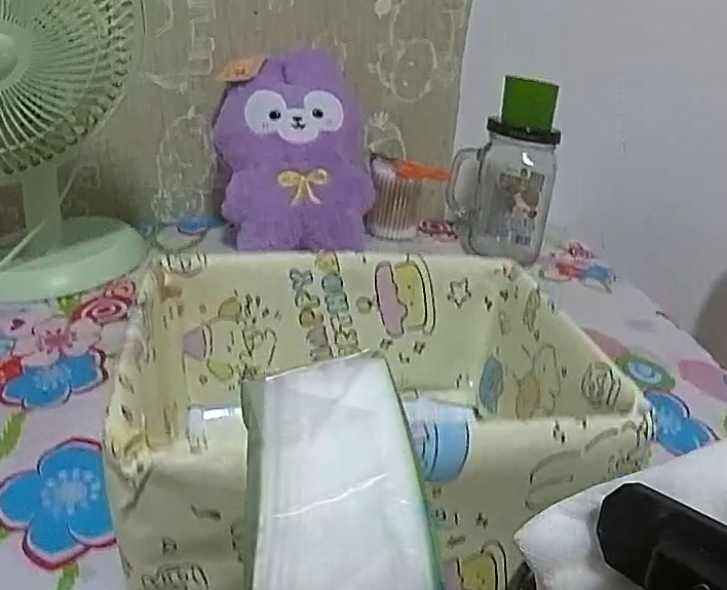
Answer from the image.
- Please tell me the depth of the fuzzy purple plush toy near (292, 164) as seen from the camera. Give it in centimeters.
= 55
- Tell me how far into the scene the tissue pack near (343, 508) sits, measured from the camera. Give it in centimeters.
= 8
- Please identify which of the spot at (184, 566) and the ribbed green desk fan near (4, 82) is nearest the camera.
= spot at (184, 566)
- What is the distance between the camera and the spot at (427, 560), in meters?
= 0.07
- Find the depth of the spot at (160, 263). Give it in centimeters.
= 30
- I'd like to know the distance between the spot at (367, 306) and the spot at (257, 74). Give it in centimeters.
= 35
